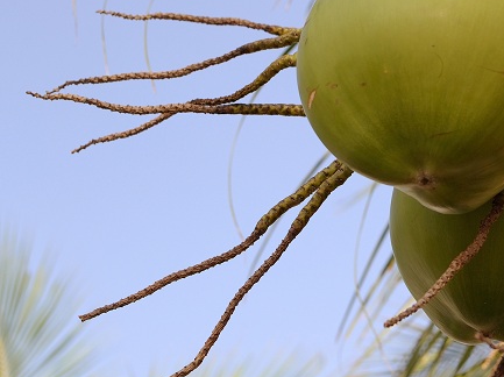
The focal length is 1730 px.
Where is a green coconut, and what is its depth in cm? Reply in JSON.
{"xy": [438, 65], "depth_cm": 112.1}
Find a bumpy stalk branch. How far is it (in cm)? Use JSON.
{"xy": [183, 106], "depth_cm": 127.4}
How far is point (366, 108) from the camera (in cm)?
114.2
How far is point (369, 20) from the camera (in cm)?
113.6
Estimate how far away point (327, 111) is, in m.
1.162
